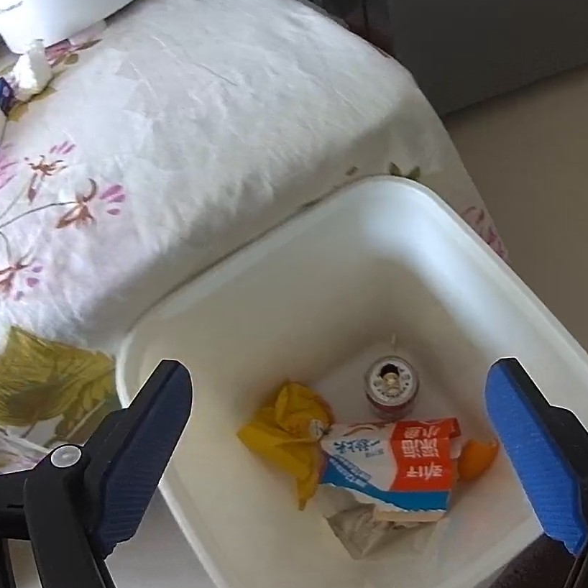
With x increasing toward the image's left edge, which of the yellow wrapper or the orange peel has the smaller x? The orange peel
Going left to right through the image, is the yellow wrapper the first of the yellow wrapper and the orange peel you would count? Yes
